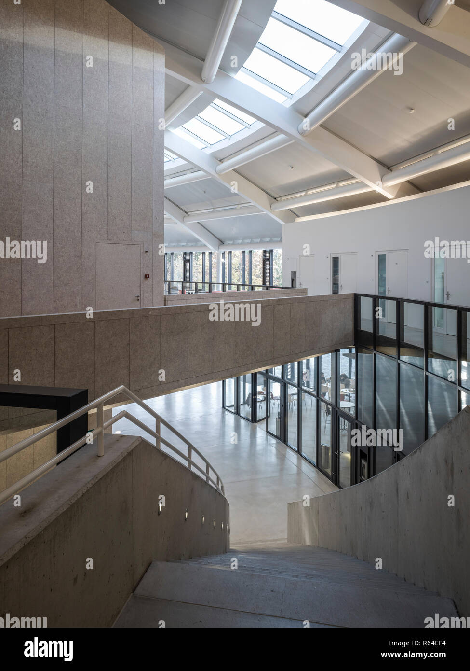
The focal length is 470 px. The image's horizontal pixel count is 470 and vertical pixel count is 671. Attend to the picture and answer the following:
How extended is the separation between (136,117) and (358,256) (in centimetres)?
1106

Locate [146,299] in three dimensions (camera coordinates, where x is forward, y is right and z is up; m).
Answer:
(11.94, -2.23, 0.92)

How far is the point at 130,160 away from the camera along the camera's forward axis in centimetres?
1104

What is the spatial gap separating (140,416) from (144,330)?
1406cm

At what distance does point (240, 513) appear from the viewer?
1427 cm

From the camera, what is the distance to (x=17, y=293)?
9359 mm

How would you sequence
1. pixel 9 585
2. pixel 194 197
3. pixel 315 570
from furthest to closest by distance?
1. pixel 194 197
2. pixel 315 570
3. pixel 9 585

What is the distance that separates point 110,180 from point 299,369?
437 inches

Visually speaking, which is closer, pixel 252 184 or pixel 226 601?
pixel 226 601

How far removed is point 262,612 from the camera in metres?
3.47

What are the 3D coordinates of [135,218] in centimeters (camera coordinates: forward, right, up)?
(1130, -238, 279)

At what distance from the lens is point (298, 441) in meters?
19.2

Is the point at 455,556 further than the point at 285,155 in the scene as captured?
No

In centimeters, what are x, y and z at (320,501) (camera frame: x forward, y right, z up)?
(964, 175, -339)

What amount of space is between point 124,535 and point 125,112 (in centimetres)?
996

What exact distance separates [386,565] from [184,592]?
2812 mm

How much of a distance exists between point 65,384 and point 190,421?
15.2 metres

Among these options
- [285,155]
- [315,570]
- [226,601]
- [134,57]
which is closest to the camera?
[226,601]

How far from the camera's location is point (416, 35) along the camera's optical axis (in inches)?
345

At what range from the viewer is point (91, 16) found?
10156 mm

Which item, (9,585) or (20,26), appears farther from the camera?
(20,26)

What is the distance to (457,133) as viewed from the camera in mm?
13180
